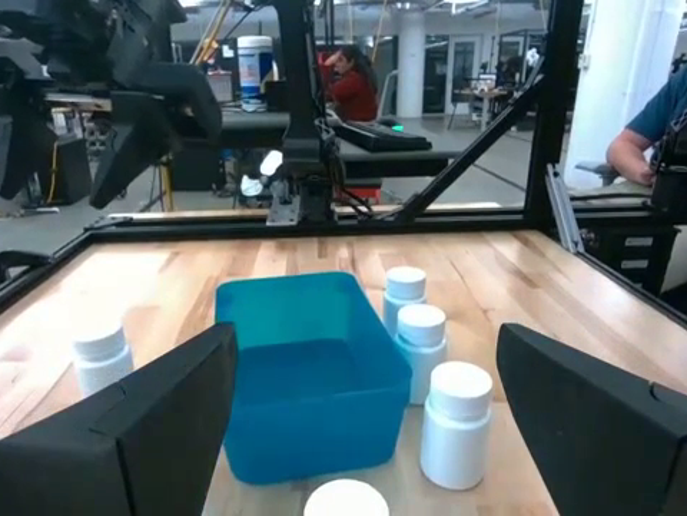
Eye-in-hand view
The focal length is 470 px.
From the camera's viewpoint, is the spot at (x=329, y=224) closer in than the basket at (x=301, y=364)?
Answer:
nope
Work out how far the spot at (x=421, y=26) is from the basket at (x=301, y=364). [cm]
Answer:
approximately 426.1 centimeters
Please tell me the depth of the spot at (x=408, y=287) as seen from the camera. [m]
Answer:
approximately 0.427 meters
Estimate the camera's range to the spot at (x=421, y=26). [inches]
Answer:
approximately 160.0 inches
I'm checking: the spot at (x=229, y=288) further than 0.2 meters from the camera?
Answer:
yep
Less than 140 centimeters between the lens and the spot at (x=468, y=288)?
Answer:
yep
